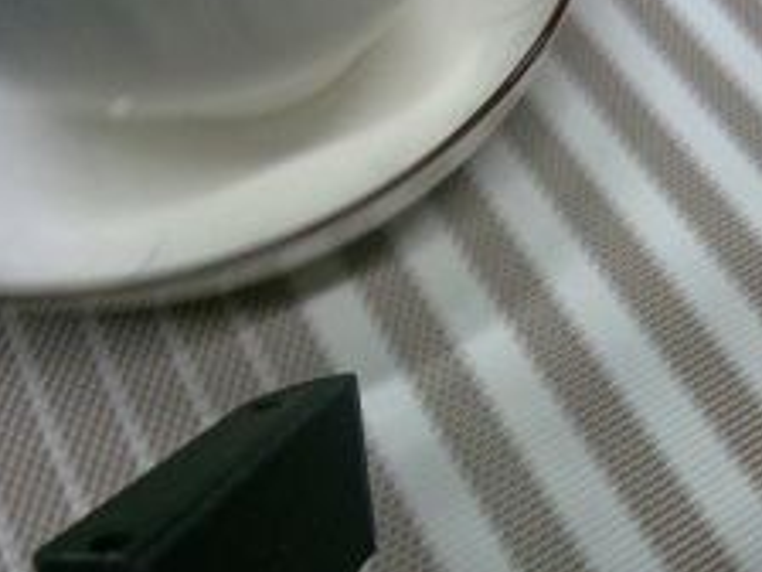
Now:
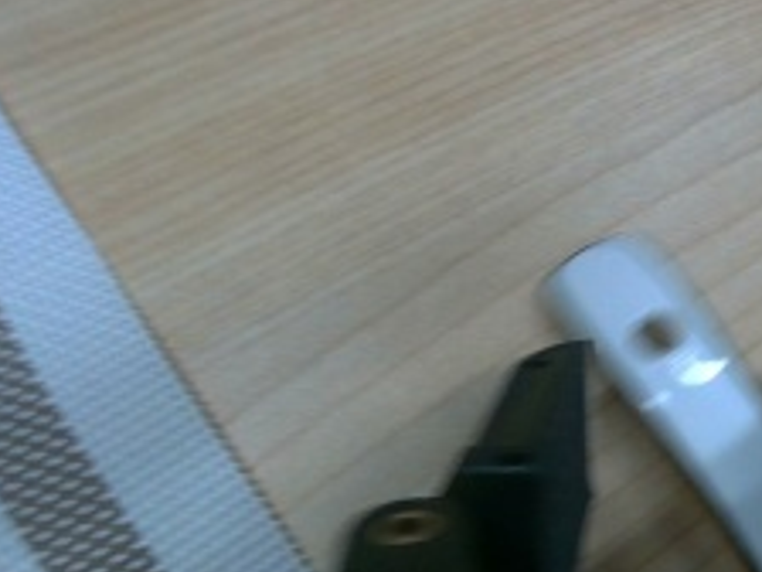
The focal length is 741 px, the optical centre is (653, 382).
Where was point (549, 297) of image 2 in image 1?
out of view
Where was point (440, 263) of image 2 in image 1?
out of view
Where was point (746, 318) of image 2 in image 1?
out of view
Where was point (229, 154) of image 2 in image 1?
out of view
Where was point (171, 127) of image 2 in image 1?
out of view
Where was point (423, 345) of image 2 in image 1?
out of view
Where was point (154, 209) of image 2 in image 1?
out of view
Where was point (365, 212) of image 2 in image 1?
out of view
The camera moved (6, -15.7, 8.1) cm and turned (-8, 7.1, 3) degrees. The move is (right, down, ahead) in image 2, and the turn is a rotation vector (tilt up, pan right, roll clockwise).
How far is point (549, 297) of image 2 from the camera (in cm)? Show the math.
Match in image 1: out of view, so can't triangulate
Depth ≈ 11.6 cm
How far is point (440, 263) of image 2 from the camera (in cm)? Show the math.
Match in image 1: out of view, so can't triangulate
Depth ≈ 11.5 cm
